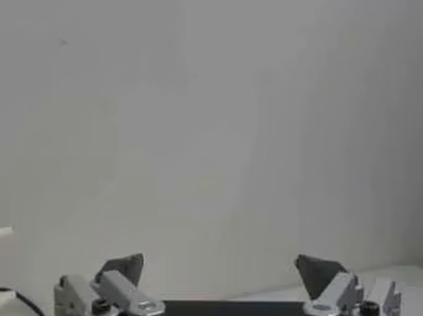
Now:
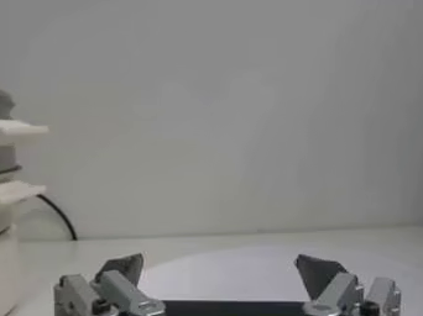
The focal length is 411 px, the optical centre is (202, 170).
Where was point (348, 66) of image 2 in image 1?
[305, 120]
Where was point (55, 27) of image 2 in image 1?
[11, 115]
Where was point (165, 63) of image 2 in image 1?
[127, 138]
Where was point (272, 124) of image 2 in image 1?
[241, 185]
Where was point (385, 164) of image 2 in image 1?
[356, 210]
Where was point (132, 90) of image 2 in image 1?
[97, 169]
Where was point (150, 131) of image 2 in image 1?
[119, 208]
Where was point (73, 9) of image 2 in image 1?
[29, 95]
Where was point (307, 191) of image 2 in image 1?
[285, 248]
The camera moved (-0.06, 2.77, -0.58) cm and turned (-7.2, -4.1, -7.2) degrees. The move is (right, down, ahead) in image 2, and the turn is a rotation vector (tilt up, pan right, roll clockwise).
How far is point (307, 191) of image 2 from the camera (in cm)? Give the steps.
In image 1: (285, 248)
Lens distortion: small
Without the rotation = (285, 248) rotated by (7.2, 4.1, 7.2) degrees = (307, 208)
Disparity in y = 208 − 191 = 17 px
Pixels from centre = 208 − 170 = 38 px
Depth = (focal length × move down − pixels from centre × move ahead) / disparity = (411 × 2.77 − 38 × (-0.58)) / 17 = (1138.47 − (-22.04)) / 17 = 1160.51 / 17 = 68.3 cm
